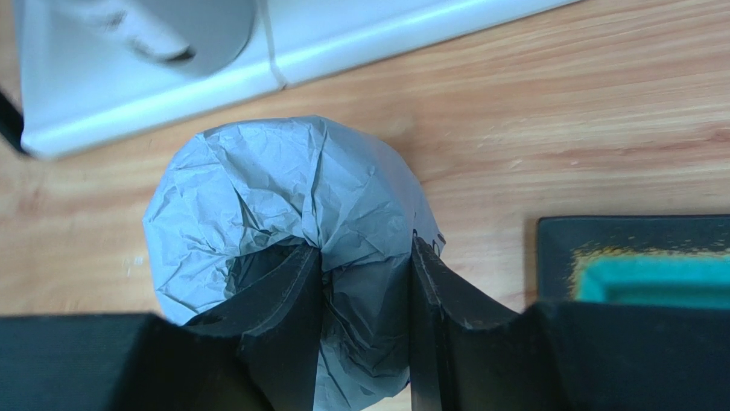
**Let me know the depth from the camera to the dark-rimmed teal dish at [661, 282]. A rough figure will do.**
10 inches

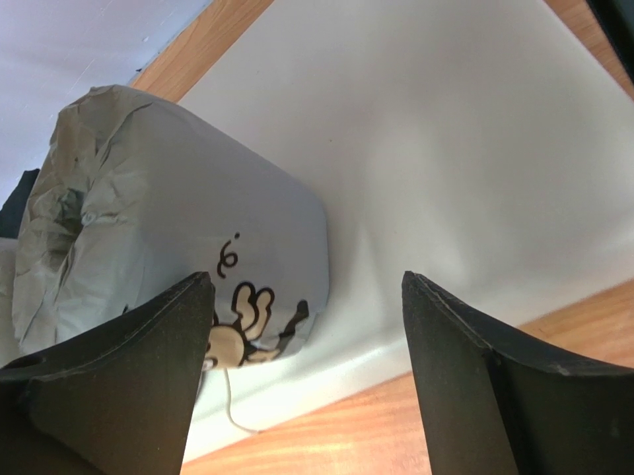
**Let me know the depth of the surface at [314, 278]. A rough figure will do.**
8 inches

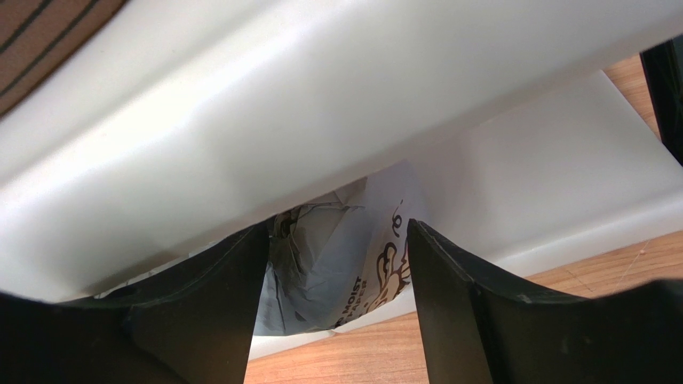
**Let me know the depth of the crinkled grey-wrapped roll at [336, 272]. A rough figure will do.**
5 inches

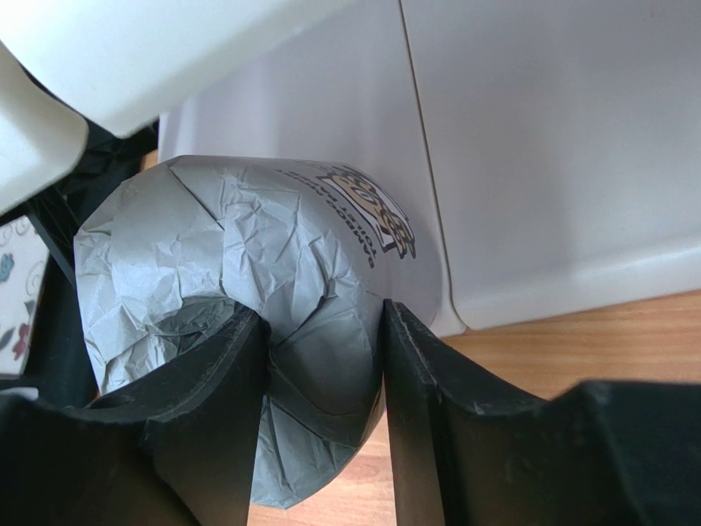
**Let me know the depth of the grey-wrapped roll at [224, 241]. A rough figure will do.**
5 inches

